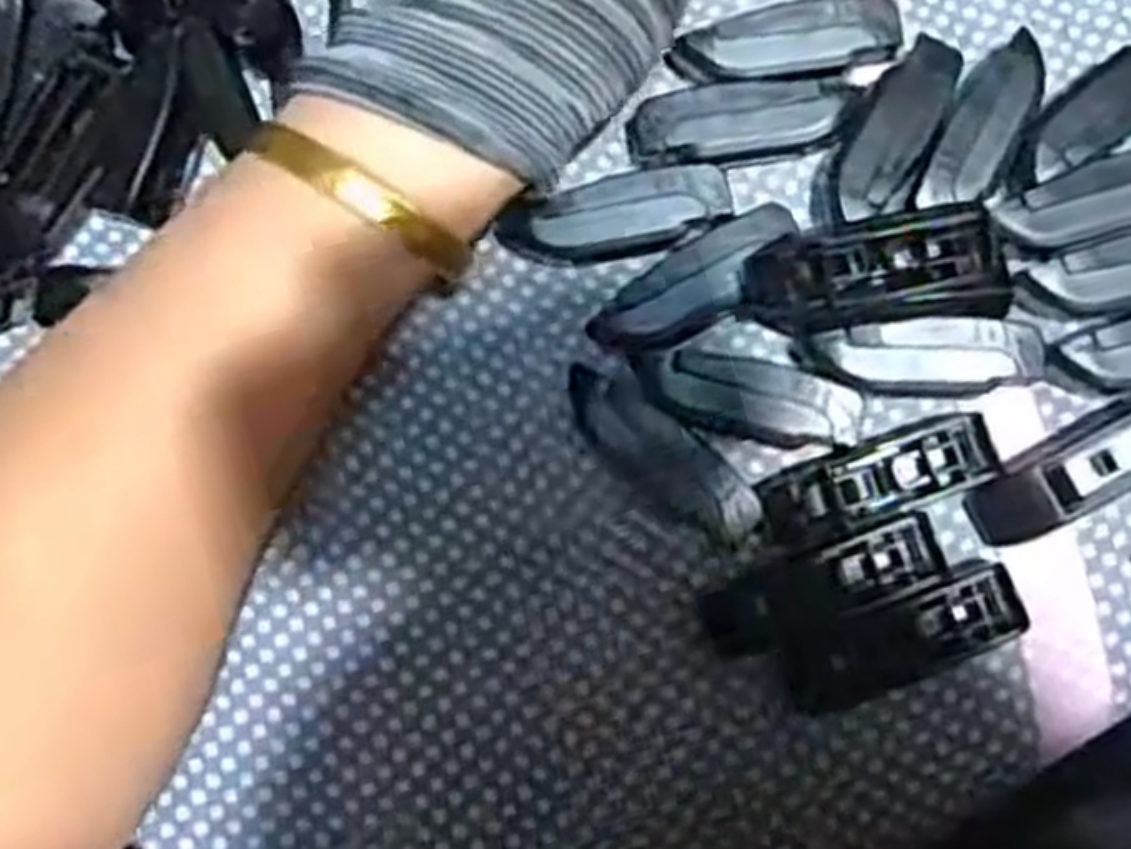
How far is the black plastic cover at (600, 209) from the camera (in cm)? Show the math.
Edge pixels: (503, 245), (730, 187)
Real size ≈ 5.7 cm
Size in the image = √((730 - 503)² + (245 - 187)²) = 234 px
Focal length ≈ 1270 px
Distance from the camera = focal length · real size / size in the image = 1270 · 5.7 / 234 = 30.9 cm
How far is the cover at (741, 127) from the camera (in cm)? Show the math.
Edge pixels: (625, 133), (850, 110)
Real size ≈ 5.6 cm
Size in the image = √((850 - 625)² + (133 - 110)²) = 226 px
Distance from the camera = focal length · real size / size in the image = 1270 · 5.6 / 226 = 31.5 cm
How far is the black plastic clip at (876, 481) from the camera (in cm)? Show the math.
Edge pixels: (763, 523), (989, 438)
Real size ≈ 5.7 cm
Size in the image = √((989 - 763)² + (523 - 438)²) = 241 px
Distance from the camera = focal length · real size / size in the image = 1270 · 5.7 / 241 = 30.0 cm
